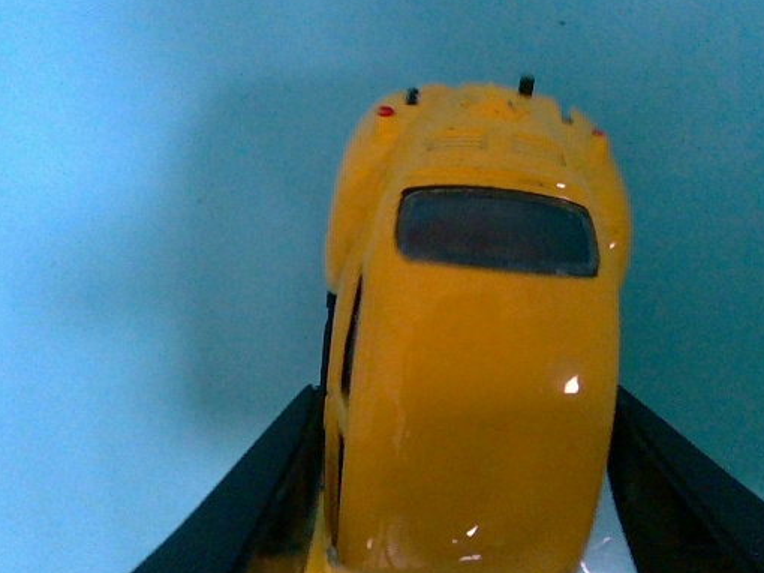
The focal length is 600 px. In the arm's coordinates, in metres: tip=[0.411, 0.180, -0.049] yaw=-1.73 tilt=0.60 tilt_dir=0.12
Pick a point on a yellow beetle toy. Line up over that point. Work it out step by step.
Yellow beetle toy: pixel (477, 375)
Going straight down, the gripper lands at: (450, 389)
Gap right in the picture: about 0.005 m
Gap up in the picture: about 0.006 m
Picture right, in the arm's axes = (cos(yaw), sin(yaw)) = (cos(-1.73), sin(-1.73)) = (-0.159, -0.987)
Picture up, in the arm's axes = (-sin(yaw), cos(yaw)) = (0.987, -0.159)
Move = gap right * picture right + gap up * picture up = 0.005 * (-0.159, -0.987) + 0.006 * (0.987, -0.159) = (0.005, -0.006) m
Target = tip + move = (0.411, 0.180) + (0.005, -0.006) = (0.416, 0.174) m
Length of the move = sqrt(0.005^2 + (-0.006)^2) = 0.008 m
Lined up before moving (within 0.02 m)? 0.008 < 0.02, so yes
